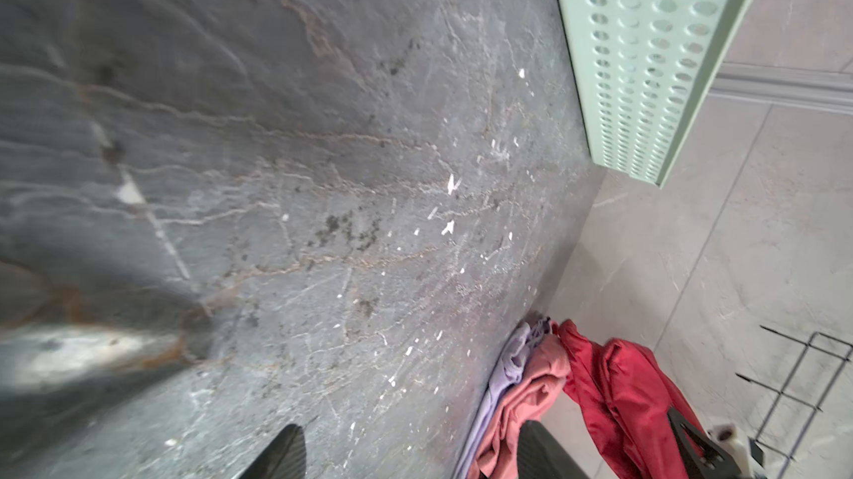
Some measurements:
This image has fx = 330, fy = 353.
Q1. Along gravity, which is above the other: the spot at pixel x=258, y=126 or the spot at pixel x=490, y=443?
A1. The spot at pixel x=490, y=443

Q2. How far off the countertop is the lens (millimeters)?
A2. About 82 mm

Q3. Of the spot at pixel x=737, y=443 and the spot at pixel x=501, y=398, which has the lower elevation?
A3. The spot at pixel x=501, y=398

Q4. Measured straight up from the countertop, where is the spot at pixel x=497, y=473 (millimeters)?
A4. About 49 mm

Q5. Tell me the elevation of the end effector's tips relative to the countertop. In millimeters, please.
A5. About 54 mm

